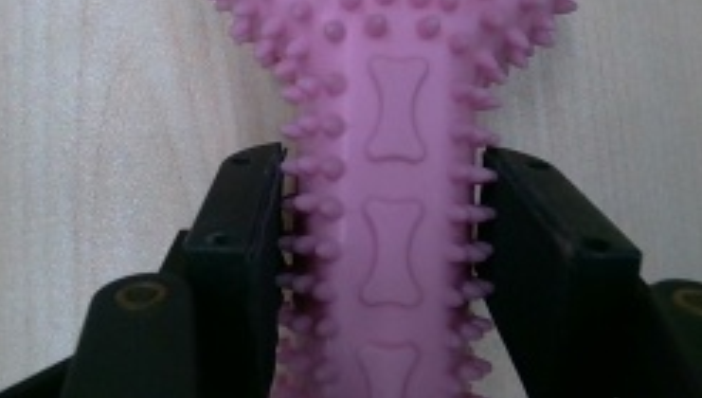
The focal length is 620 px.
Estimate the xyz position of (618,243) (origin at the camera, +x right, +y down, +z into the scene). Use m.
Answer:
(0.030, 0.005, 0.073)

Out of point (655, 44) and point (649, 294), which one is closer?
point (649, 294)

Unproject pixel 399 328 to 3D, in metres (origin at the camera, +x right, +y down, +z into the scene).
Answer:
(0.006, 0.016, 0.077)

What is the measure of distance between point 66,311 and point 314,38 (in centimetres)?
7.5

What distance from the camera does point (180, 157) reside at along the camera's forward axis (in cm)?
11.6

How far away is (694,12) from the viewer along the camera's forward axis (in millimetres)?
121

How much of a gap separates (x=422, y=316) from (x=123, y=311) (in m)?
0.035

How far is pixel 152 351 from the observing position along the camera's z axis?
6.0 cm

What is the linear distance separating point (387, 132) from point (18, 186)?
77mm

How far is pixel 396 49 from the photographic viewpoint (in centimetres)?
7.6

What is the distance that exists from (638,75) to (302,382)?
3.47 inches

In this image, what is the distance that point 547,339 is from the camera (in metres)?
0.076

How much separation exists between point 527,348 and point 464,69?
36 millimetres

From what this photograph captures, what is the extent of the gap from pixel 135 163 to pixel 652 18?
4.09 inches

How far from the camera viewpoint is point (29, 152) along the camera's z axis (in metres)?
0.114

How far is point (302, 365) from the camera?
0.080 meters

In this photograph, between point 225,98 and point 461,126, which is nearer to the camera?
point 461,126

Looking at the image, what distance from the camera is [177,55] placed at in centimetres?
11.5

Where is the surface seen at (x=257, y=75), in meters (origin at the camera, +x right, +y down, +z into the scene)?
(-0.018, -0.024, 0.116)

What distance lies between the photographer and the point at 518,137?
0.393ft

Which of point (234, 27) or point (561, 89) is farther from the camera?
point (561, 89)
